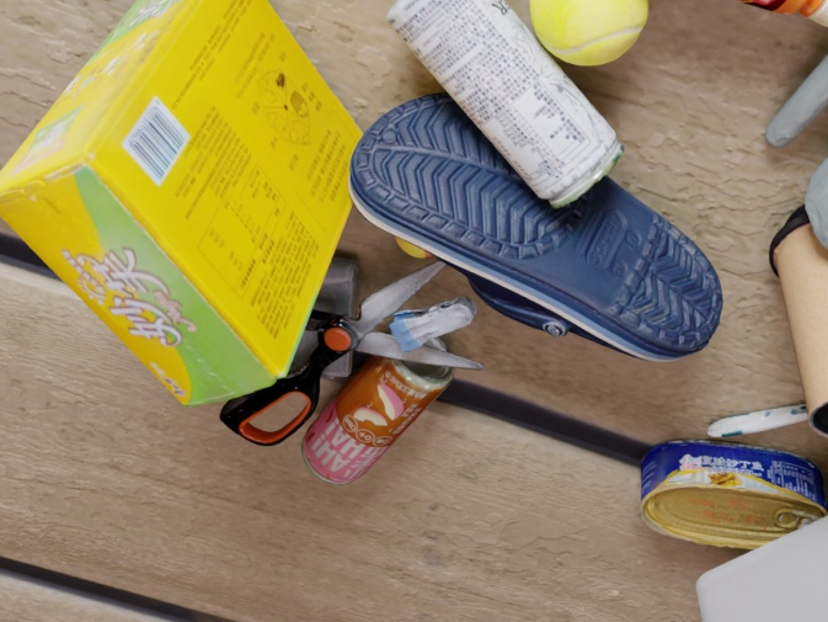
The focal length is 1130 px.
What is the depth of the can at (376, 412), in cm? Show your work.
Endpoints: (424, 364), (317, 477)
True span ≈ 11.7 cm
Span in the image = √((424 - 317)² + (477 - 364)²) = 156 px
Distance from the camera = focal length · true span / span in the image = 1130 · 11.7 / 156 = 84.8 cm
